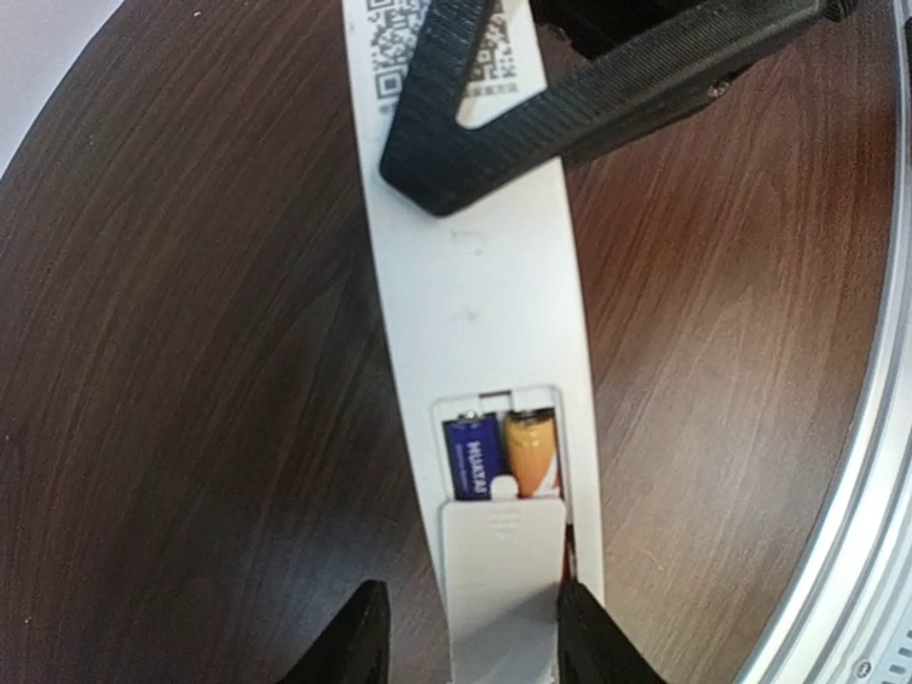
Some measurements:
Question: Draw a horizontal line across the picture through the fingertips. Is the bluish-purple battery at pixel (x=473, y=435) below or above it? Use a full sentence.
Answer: The bluish-purple battery at pixel (x=473, y=435) appears above the fingertips in the picture.

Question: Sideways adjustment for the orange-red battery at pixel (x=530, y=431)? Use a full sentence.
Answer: The TCP must translate sideways to align with the orange-red battery at pixel (x=530, y=431), by 0.010 meters right.

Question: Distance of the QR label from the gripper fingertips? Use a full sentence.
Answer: The Euclidean distance from the gripper fingertips to the QR label is 0.118 meters.

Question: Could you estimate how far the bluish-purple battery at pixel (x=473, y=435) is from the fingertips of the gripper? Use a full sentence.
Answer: The Euclidean distance from the gripper fingertips to the bluish-purple battery at pixel (x=473, y=435) is 0.039 meters.

